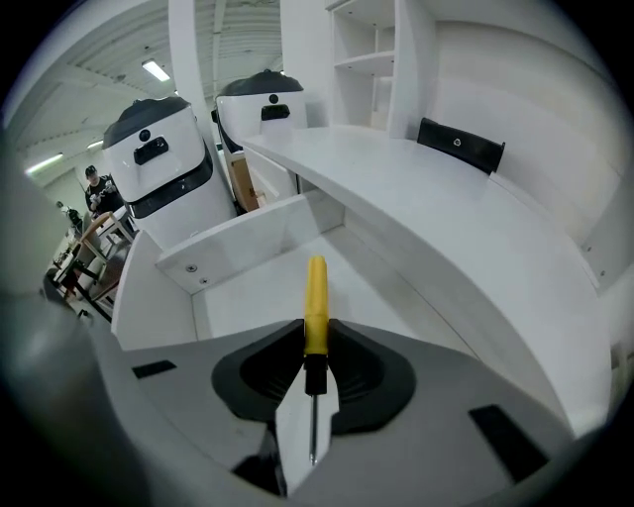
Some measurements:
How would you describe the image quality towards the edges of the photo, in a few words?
Dark and blurred, with fisheye distortion.

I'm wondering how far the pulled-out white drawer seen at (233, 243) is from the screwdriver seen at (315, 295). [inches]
5.0 inches

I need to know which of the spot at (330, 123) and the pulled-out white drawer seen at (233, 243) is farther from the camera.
the spot at (330, 123)

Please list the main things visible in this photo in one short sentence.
The photo shows a yellow-handled screwdriver in a gripper, an open white drawer, white furniture with shelves, two white and black machines, a wooden chair and a person in the background.

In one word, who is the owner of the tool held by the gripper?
Unknown

